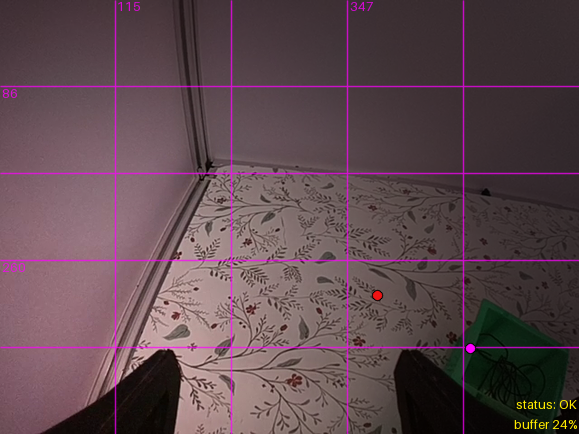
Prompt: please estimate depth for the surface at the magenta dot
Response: Approx. 9.9 in.

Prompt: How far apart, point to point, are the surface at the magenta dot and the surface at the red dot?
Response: Approx. 6.1 in.

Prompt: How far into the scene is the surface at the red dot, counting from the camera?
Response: Approx. 15.4 in.

